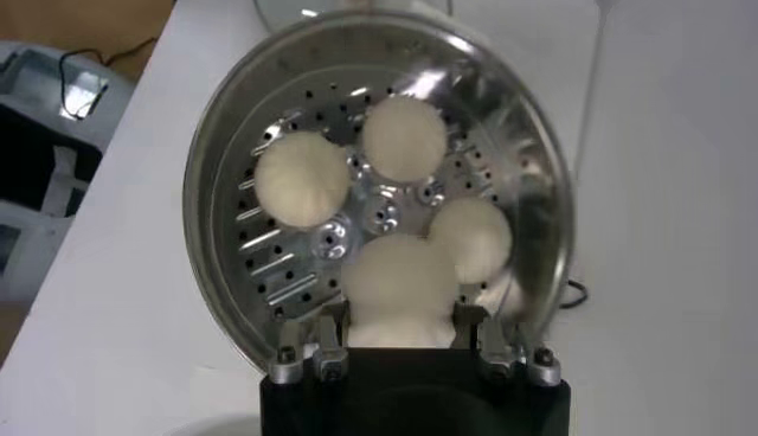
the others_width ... 7.4 centimeters
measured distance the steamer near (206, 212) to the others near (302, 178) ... 7.4 centimeters
